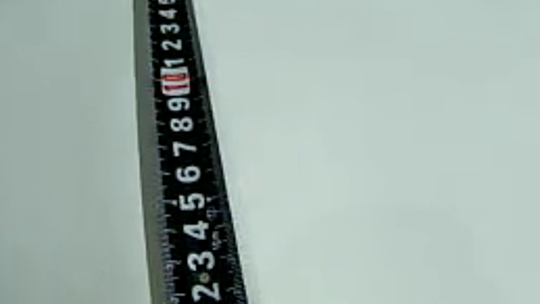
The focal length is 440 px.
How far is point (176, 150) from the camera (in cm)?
14.7
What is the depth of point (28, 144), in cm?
16.1
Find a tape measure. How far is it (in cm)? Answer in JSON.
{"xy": [186, 200], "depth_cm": 13.3}
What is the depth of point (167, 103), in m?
0.163
